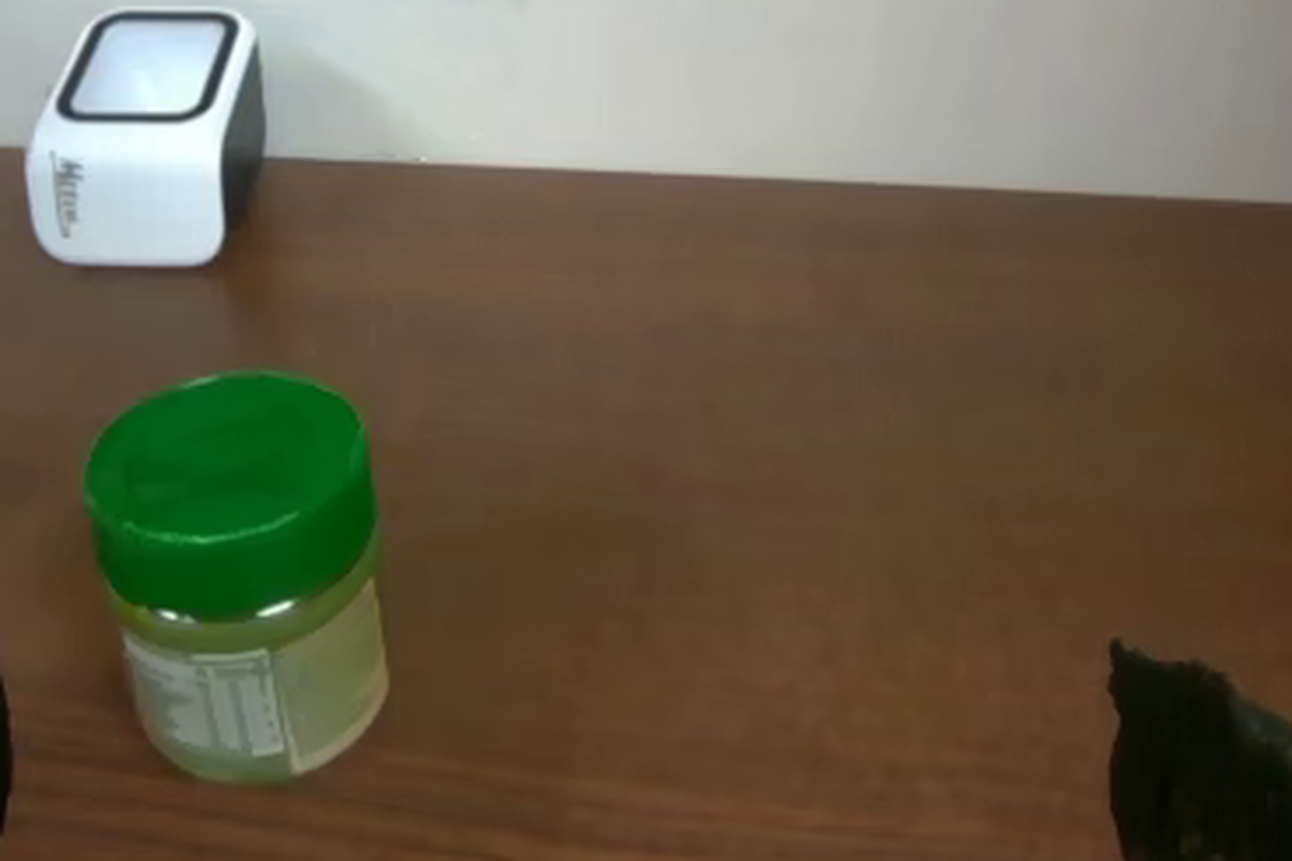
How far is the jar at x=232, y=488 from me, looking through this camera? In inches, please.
10.1
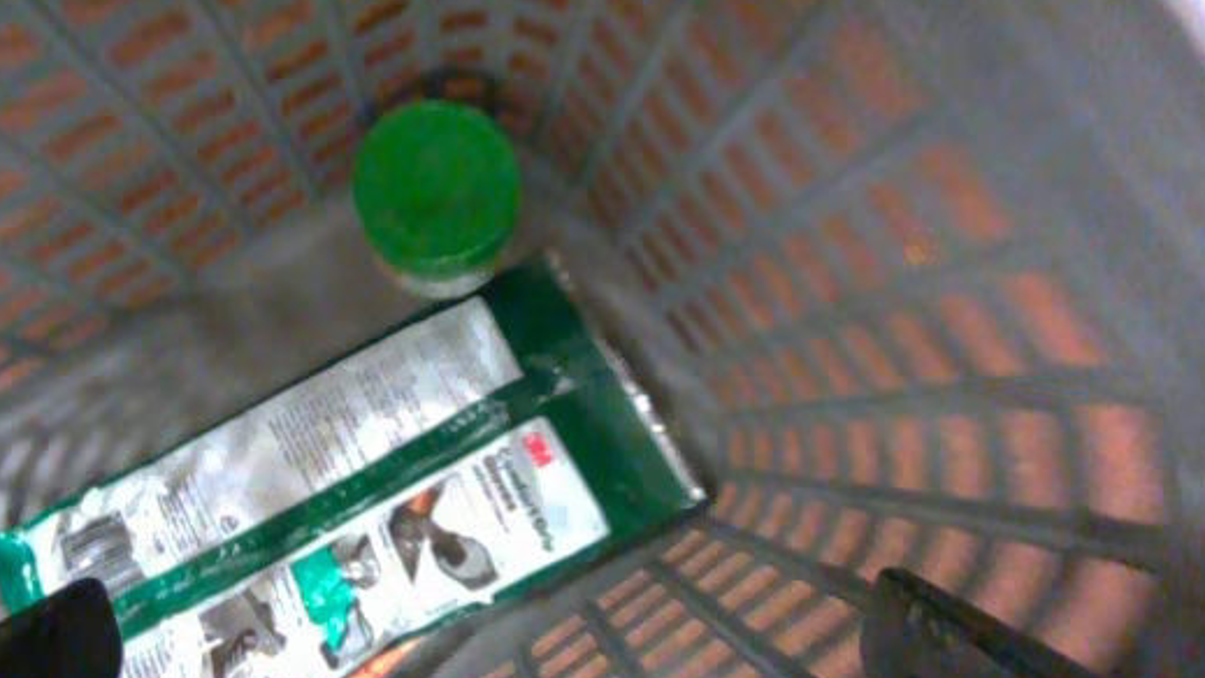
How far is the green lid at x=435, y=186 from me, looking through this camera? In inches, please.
12.3
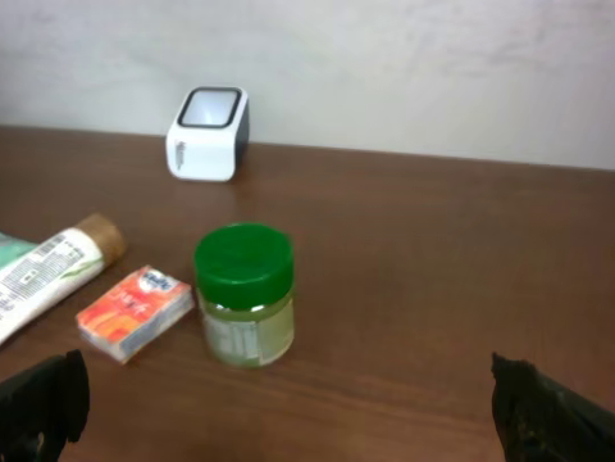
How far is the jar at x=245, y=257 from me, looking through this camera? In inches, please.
10.6
